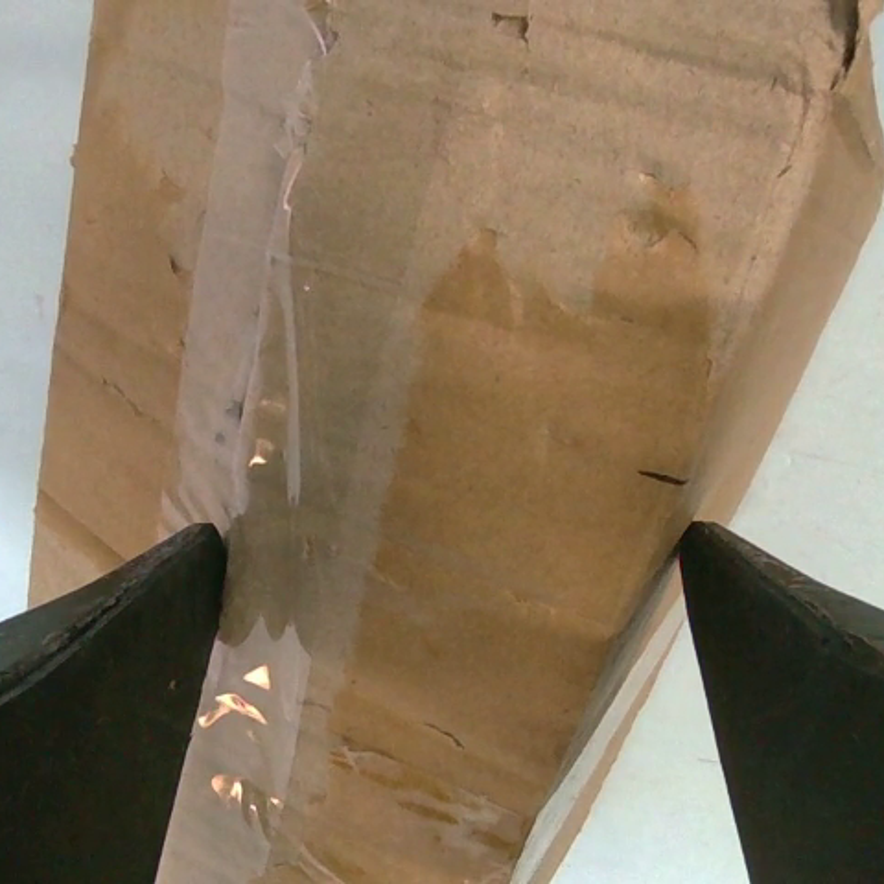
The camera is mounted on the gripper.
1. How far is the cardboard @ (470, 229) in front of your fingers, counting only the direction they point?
1.3 cm
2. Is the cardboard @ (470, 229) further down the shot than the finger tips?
no
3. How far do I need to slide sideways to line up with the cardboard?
right by 0.3 cm
